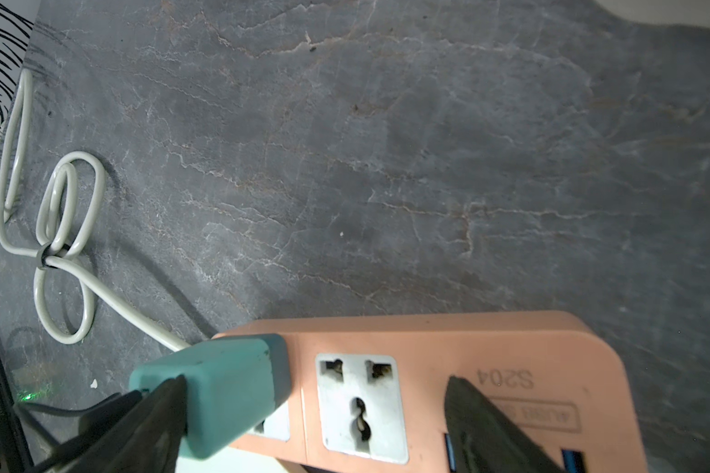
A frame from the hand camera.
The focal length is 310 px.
Measured along the approach axis, the fingertips are short of the power strip at (481, 344) by 8 mm.
In the wrist camera view, aligning the jaws with the power strip at (481, 344) takes a move of 51 mm right and 11 mm up.
Before approaching the charger at (221, 397), the arm must first move 32 mm left and 5 mm down.
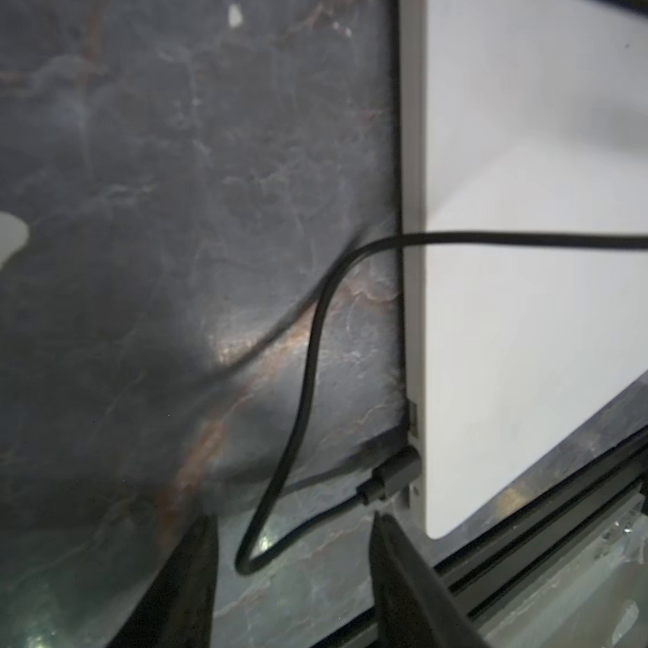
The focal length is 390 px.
Measured along the approach axis, the fingertips are short of the closed silver laptop at (582, 272) by 67 mm.
In the wrist camera view, aligning the jaws with the closed silver laptop at (582, 272) takes a move of 104 mm right and 37 mm up.
